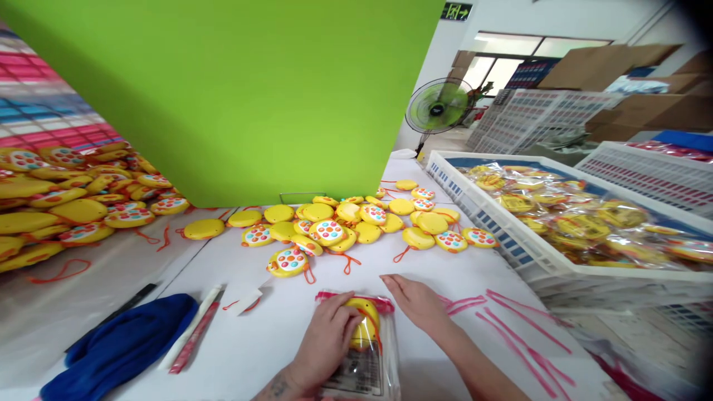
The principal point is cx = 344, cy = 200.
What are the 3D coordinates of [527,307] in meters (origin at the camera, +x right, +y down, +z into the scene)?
(0.386, 0.299, 0.370)

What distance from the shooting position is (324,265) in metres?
0.429

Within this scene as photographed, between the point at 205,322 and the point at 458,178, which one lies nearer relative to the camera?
the point at 205,322

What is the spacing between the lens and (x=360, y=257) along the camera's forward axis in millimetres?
453

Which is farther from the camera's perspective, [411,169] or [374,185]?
[411,169]

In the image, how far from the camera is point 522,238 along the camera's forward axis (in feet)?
1.487

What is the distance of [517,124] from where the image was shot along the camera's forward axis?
7.814ft

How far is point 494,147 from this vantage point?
2812mm

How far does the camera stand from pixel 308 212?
0.513 meters

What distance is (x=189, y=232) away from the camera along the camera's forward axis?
0.454m

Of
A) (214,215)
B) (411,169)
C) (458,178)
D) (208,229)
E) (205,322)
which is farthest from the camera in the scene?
(411,169)

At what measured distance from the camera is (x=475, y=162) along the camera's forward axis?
1002 millimetres

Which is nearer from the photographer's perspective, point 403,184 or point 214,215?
point 214,215

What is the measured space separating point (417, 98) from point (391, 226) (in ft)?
5.092

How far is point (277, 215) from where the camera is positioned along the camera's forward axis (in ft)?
1.733

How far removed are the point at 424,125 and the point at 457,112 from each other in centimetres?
25.1

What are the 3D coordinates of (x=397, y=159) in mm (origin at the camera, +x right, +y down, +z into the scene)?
(320, -341, 1075)

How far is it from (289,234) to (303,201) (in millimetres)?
178

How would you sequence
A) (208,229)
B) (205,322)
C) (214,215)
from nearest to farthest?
(205,322)
(208,229)
(214,215)

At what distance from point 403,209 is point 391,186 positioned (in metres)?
0.202

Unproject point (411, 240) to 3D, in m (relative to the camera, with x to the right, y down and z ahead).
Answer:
(0.180, 0.141, 0.474)

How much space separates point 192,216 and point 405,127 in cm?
270.5

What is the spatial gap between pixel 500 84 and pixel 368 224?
551.2 centimetres
